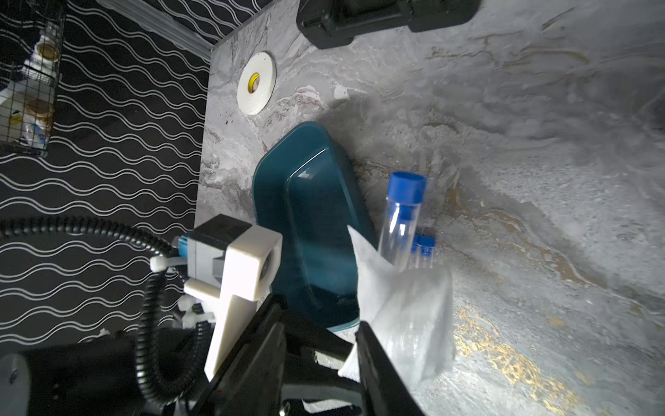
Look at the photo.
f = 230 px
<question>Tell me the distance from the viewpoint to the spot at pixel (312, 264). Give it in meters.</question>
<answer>~0.365 m</answer>
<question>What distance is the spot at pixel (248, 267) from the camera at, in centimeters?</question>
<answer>~12.6 cm</answer>
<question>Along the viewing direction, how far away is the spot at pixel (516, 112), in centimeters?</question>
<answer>~22.4 cm</answer>
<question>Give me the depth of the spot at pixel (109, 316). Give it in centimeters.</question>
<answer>~56.8 cm</answer>
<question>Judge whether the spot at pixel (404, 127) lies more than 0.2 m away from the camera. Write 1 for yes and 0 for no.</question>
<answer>1</answer>
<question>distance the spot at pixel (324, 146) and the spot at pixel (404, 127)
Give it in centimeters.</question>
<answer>~11.9 cm</answer>
